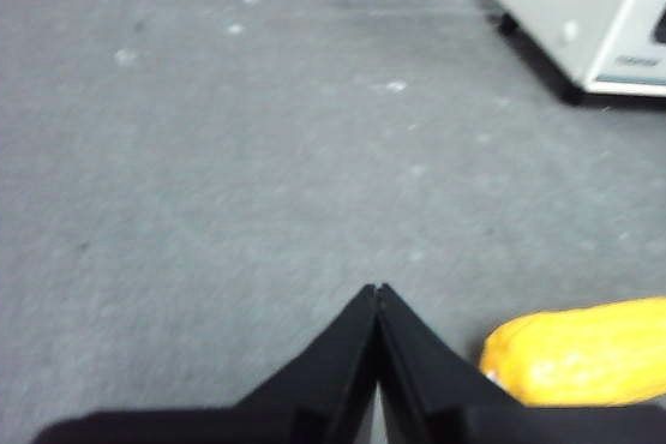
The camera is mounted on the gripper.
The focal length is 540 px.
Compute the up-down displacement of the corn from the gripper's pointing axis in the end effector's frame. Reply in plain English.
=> Shift 6.7 centimetres down to line up.
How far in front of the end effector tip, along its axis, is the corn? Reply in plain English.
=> It's 8.1 centimetres.
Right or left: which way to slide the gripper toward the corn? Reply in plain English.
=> My answer: right.
